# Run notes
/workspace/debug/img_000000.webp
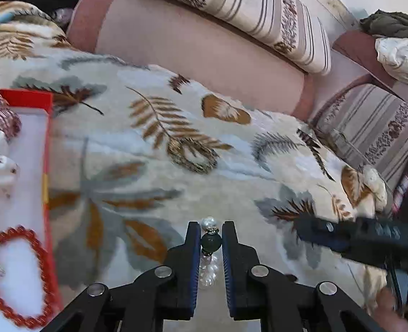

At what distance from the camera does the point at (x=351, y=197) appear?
~45.5 cm
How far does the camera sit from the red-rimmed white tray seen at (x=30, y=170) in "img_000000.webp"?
~14.4 cm
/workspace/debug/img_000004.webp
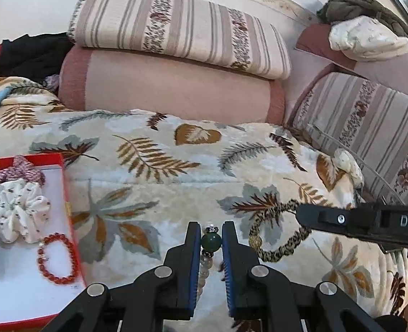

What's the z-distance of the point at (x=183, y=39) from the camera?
~55.4 cm
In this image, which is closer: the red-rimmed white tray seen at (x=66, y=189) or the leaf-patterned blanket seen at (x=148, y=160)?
The red-rimmed white tray
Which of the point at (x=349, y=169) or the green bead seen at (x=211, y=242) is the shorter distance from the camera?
The green bead seen at (x=211, y=242)
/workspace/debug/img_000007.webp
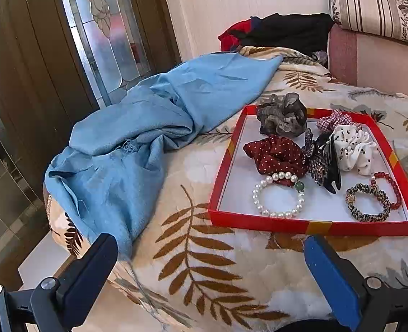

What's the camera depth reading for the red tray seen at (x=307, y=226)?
~20.6 cm
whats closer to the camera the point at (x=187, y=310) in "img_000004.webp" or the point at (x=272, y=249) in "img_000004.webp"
The point at (x=187, y=310) in "img_000004.webp"
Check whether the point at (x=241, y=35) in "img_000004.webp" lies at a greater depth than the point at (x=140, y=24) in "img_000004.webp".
Yes
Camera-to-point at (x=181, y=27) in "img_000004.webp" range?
~55.9 cm
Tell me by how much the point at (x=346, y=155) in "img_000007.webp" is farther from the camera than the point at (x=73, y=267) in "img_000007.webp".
~18.4 cm
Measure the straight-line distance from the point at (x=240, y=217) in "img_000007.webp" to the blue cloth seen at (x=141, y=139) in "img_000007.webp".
~21.7 cm
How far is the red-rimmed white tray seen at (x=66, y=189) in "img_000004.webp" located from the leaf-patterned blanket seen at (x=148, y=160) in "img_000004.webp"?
~17.7 cm
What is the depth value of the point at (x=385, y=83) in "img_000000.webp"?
~54.8 cm
